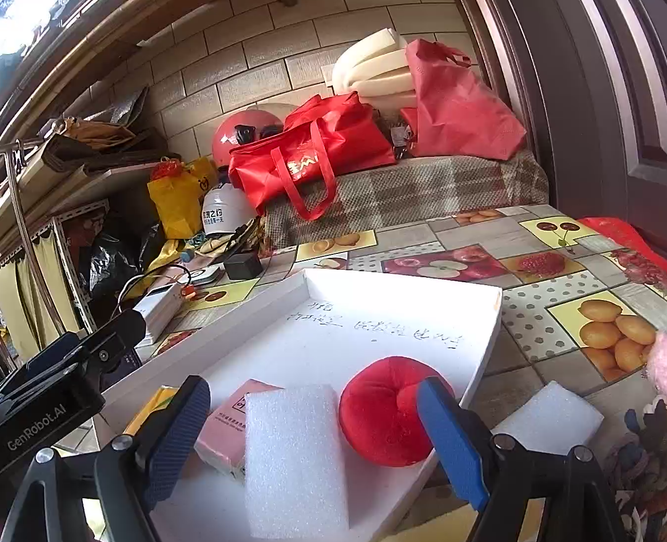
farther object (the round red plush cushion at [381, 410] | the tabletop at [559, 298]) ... The tabletop.
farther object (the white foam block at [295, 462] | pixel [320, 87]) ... Pixel [320, 87].
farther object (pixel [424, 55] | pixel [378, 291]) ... Pixel [424, 55].
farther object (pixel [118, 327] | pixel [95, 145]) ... Pixel [95, 145].
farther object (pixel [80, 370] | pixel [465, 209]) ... Pixel [465, 209].
